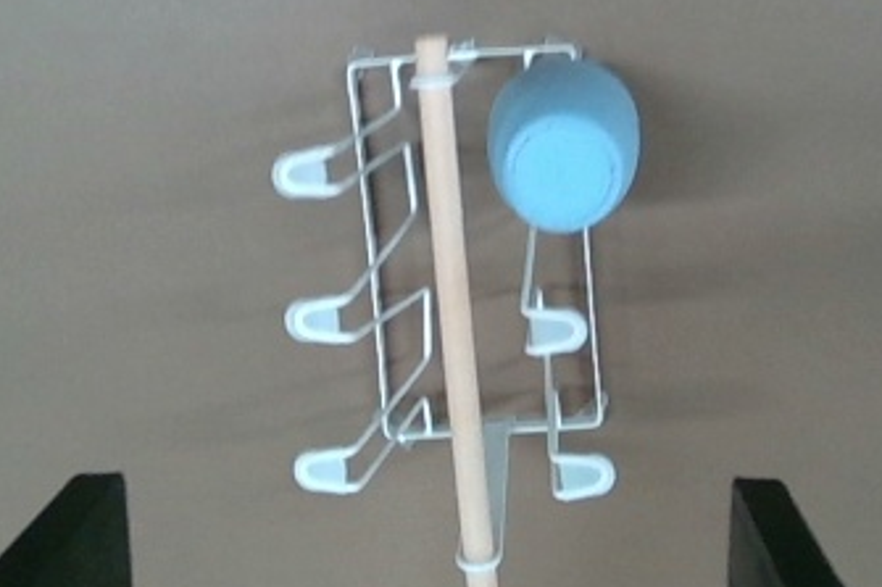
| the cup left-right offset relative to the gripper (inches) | 1.6 right |
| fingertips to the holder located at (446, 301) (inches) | 10.7 |
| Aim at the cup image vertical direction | up |
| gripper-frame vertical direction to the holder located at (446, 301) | down |
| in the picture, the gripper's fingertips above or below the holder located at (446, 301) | below |
